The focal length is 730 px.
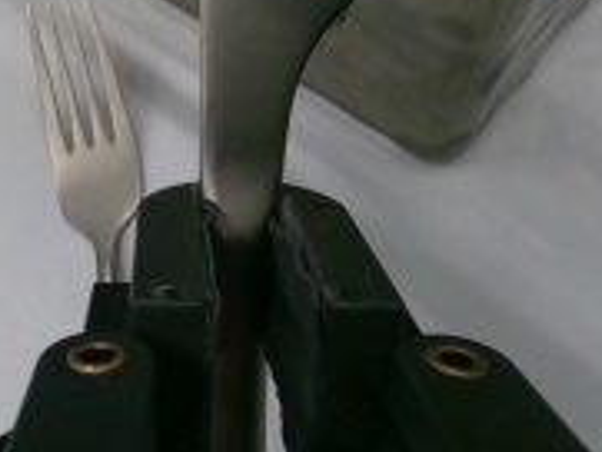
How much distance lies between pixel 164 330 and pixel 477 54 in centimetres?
10.3

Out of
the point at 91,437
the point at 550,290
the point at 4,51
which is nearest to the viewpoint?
the point at 91,437

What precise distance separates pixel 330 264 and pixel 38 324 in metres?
0.118

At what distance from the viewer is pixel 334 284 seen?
7.3 centimetres

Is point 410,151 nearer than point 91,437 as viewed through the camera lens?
No

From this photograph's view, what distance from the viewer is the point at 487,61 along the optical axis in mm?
153

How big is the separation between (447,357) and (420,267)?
0.108m

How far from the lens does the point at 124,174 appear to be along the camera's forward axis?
0.609ft

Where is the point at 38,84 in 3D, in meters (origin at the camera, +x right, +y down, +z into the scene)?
(-0.075, -0.041, 0.197)

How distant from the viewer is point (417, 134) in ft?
0.602

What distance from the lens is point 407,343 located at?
72 millimetres

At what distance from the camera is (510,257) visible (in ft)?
0.588

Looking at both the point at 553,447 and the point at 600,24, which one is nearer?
the point at 553,447

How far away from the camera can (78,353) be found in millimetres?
64

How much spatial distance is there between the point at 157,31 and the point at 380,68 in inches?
2.89

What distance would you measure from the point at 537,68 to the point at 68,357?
0.168m

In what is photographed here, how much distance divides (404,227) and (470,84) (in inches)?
1.55

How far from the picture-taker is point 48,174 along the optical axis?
18.8 cm

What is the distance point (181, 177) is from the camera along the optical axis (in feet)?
0.611

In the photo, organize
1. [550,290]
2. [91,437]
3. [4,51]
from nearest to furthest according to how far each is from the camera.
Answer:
[91,437], [550,290], [4,51]

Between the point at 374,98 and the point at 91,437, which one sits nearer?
the point at 91,437

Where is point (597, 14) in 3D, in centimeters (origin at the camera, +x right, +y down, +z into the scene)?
(7.7, -5.6, 20.6)

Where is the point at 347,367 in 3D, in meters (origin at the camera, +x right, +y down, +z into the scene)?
(0.004, 0.013, 0.072)
